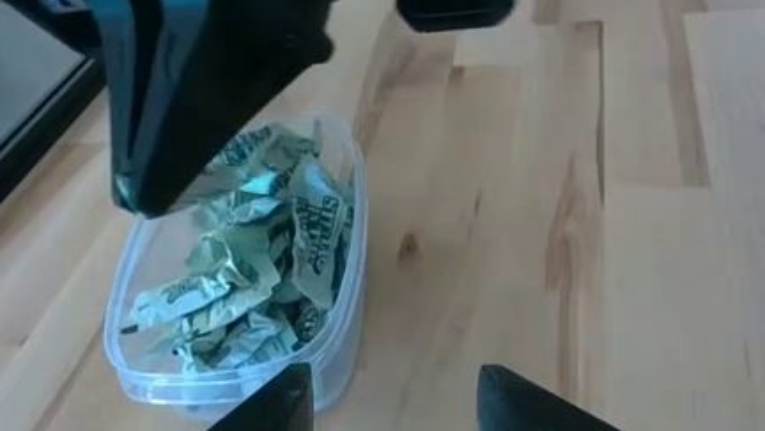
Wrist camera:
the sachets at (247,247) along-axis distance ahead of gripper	0.12 m
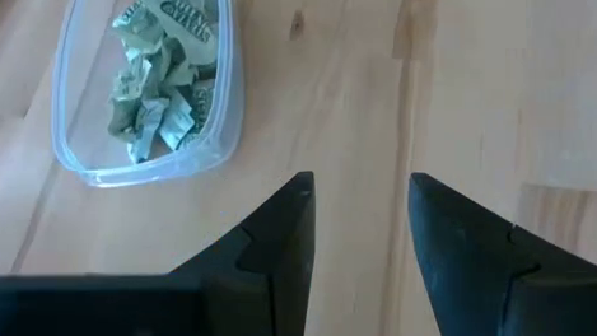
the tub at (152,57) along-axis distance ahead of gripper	0.12 m
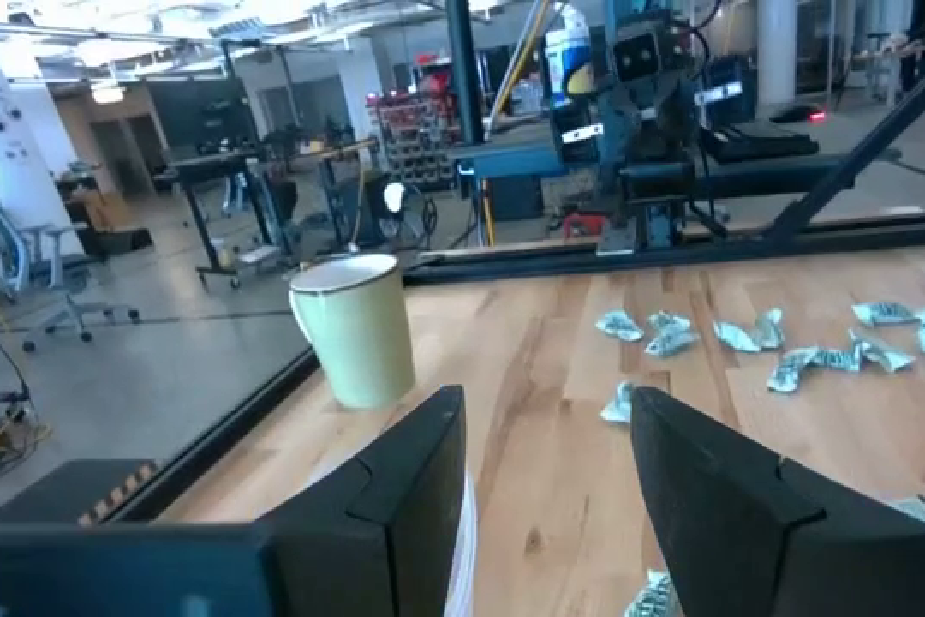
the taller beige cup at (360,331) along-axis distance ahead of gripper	0.27 m
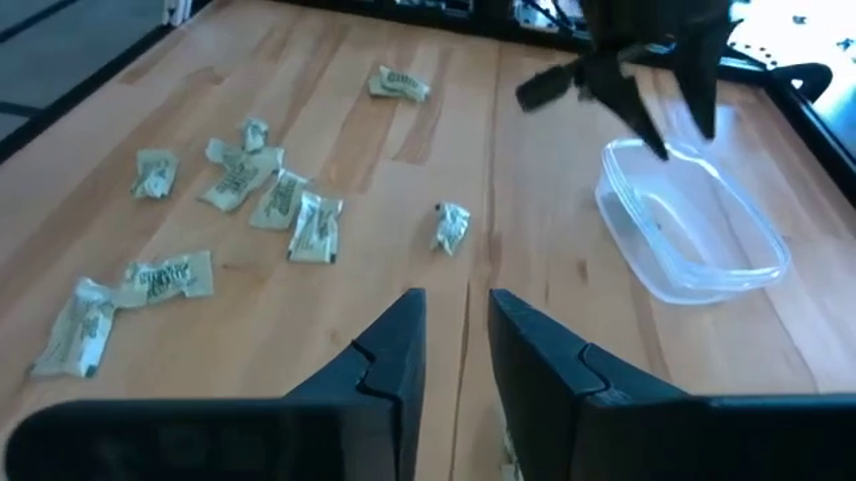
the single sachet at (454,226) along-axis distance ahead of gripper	0.21 m
